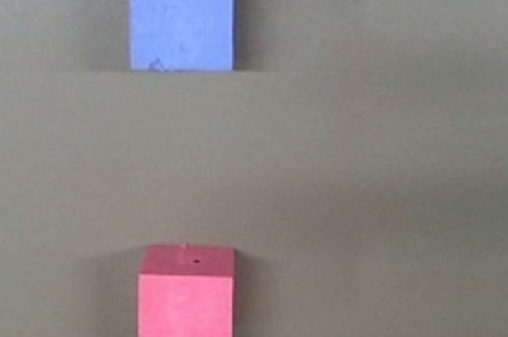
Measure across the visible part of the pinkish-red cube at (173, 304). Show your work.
Real size ≈ 6.0 cm
Edges: (139, 304), (233, 304)
Apparent size = 233 − 139 = 94 px
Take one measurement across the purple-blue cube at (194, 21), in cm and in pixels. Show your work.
Real size ≈ 6.1 cm
Edges: (130, 21), (233, 21)
Apparent size = 233 − 130 = 103 px
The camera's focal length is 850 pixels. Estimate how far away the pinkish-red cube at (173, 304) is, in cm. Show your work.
Distance = focal length × real size ÷ apparent size = 850 × 6.0 ÷ 94 = 54.3 cm
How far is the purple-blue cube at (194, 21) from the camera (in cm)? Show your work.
Distance = focal length × real size ÷ apparent size = 850 × 6.1 ÷ 103 = 50.3 cm
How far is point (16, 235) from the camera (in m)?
0.594
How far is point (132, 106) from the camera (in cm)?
57.5
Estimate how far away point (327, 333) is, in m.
0.600
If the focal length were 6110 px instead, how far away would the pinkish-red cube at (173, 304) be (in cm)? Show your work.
Distance = focal length × real size ÷ apparent size = 6110 × 6.0 ÷ 94 = 390.0 cm
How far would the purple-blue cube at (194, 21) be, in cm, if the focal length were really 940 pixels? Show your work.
Distance = focal length × real size ÷ apparent size = 940 × 6.1 ÷ 103 = 55.7 cm
